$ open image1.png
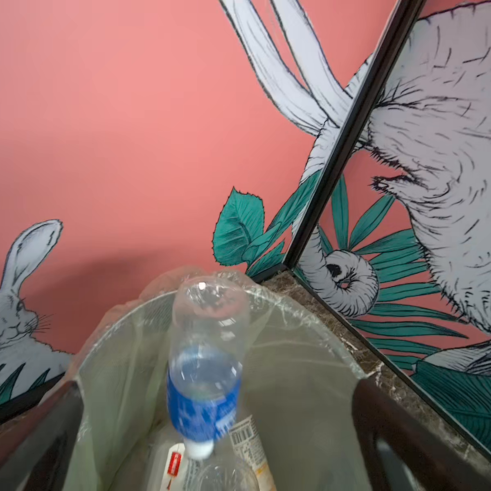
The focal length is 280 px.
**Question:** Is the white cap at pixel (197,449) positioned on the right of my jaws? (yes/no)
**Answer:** No.

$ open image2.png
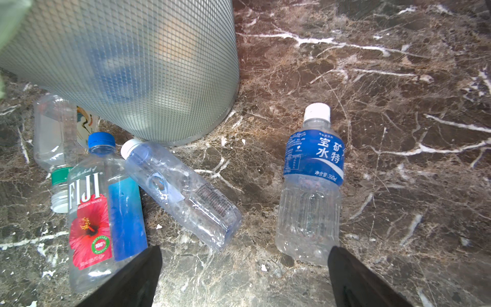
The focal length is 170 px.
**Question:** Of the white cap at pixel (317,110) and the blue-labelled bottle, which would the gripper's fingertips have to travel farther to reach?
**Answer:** The white cap.

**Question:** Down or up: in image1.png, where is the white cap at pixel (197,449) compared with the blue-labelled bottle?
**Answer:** Down.

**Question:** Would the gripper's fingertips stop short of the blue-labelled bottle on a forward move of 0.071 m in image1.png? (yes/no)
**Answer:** Yes.

